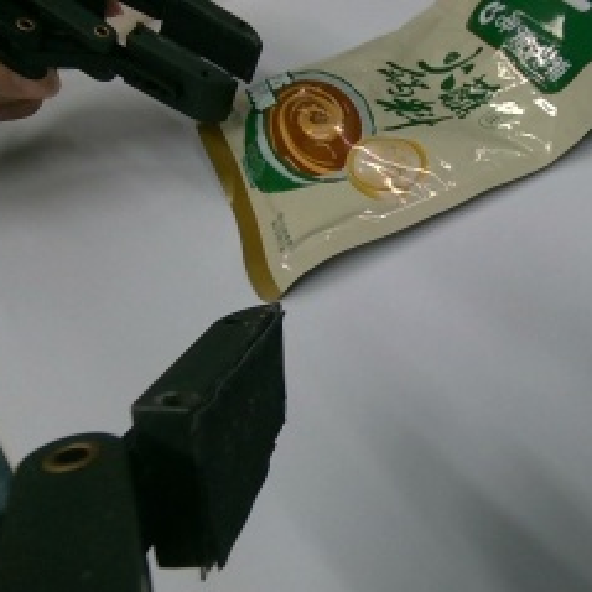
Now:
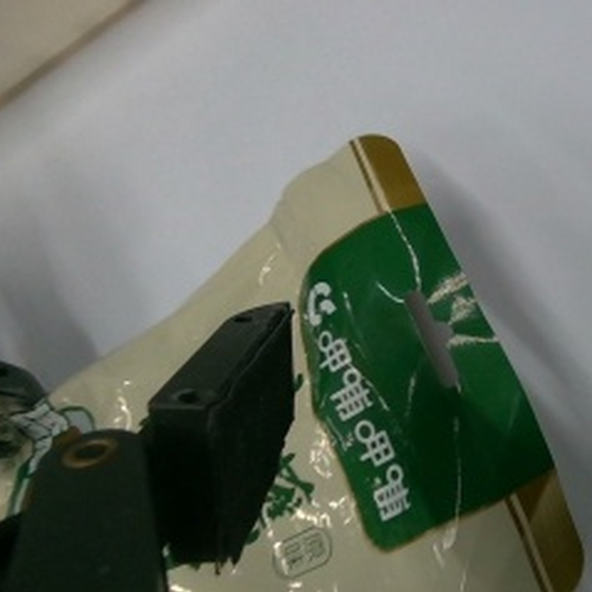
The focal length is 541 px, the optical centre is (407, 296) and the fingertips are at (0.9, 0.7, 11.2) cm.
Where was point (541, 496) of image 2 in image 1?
out of view
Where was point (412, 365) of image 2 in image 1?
[559, 8]
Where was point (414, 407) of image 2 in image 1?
[566, 30]
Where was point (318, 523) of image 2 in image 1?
[506, 110]
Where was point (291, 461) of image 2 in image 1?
[483, 78]
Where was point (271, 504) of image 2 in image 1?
[469, 102]
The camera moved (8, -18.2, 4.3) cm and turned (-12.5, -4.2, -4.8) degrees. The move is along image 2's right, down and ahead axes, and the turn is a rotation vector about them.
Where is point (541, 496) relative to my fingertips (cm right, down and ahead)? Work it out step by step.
Match in image 1: out of view, so can't triangulate
Depth by eye ≈ 12.5 cm
Right of the camera = (x - centre x) × depth / focal length = (541 - 407) × 12.5 / 541 = 3.1 cm
Down from the camera = (y - centre y) × depth / focal length = (496 - 296) × 12.5 / 541 = 4.6 cm
From the fingertips = (right, down, depth) - fingertips = (3.1, 4.6, 12.5) - (0.9, 0.7, 11.2) = (2.2, 3.9, 1.3) cm
Is that point where the fingertips would close? no
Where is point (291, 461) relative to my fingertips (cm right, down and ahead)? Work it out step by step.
Match in image 1: (483, 78)
Lens distortion: small
Without the rotation = (483, 78) rotated by (12.5, 4.2, 4.8) degrees = (562, -70)
Shift in y = -70 - 461 = -531 px
Pixels from centre = -70 - 296 = -366 px
Depth = (focal length × move down - pixels from centre × move ahead) / shift = (541 × (-18.2) - (-366) × 4.3) / (-531) = (-9846.2 - (-1573.8)) / (-531) = -8272.4 / (-531) = 15.6 cm
Right of the camera = (x - centre x) × depth / focal length = (291 - 407) × 15.6 / 541 = -3.3 cm
Down from the camera = (y - centre y) × depth / focal length = (461 - 296) × 15.6 / 541 = 4.8 cm
From the fingertips = (right, down, depth) - fingertips = (-3.3, 4.8, 15.6) - (0.9, 0.7, 11.2) = (-4.2, 4.1, 4.4) cm
Is that point where the fingertips would close? no
